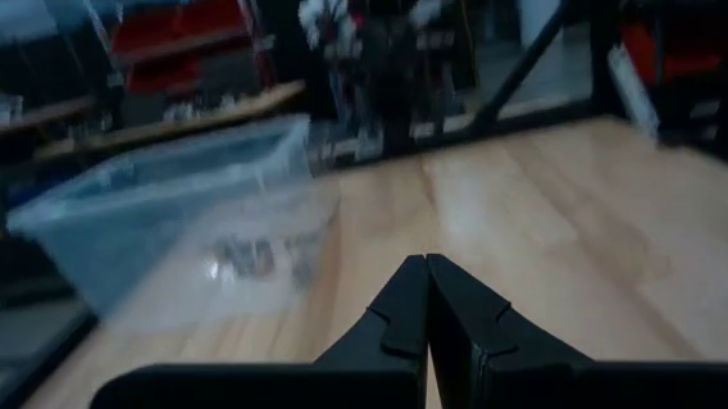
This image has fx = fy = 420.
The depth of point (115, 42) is 323.5 centimetres.
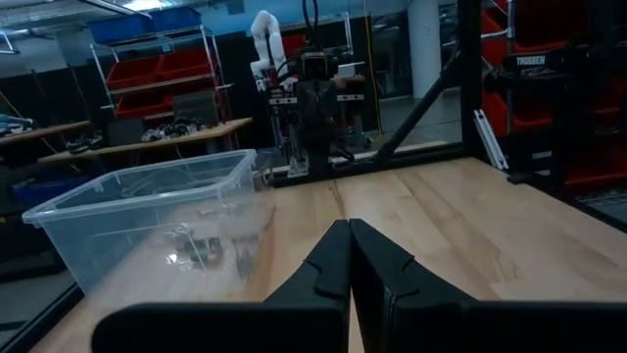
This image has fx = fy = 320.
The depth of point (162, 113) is 312.9 centimetres.
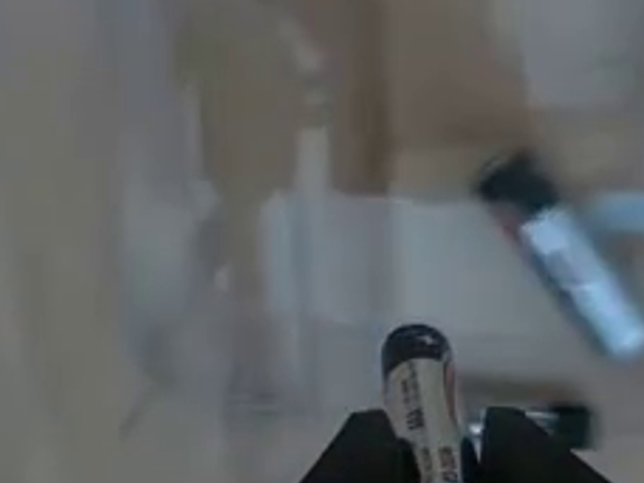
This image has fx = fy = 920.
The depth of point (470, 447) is 9.4 centimetres.
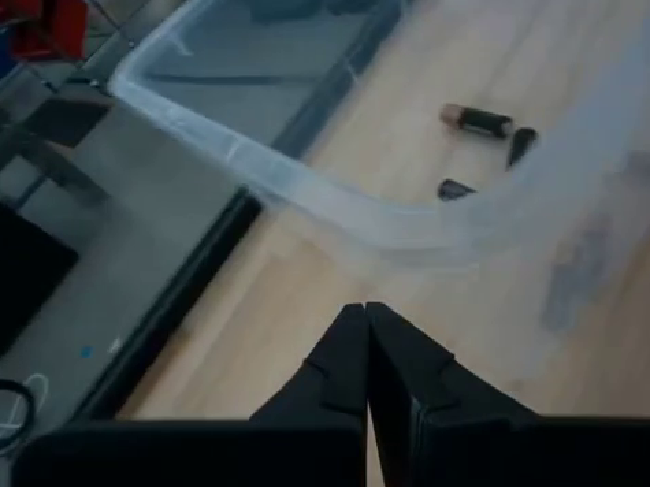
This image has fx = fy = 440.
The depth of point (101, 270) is 200.1 centimetres.
